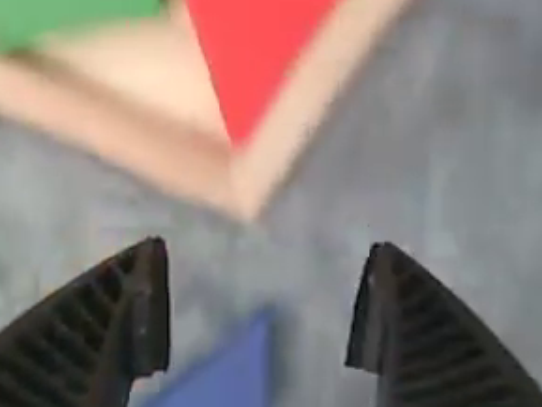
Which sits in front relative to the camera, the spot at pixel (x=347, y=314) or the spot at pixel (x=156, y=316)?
spot at pixel (x=156, y=316)

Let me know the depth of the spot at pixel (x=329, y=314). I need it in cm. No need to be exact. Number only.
20

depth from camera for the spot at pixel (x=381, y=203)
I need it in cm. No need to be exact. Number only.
19

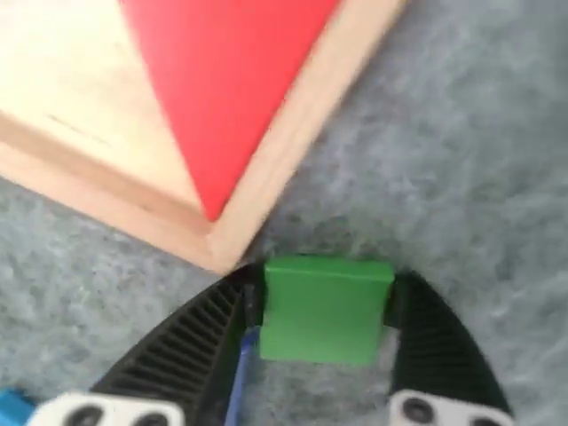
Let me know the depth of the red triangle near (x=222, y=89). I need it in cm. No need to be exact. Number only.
8

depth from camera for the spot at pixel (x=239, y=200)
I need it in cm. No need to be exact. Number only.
10

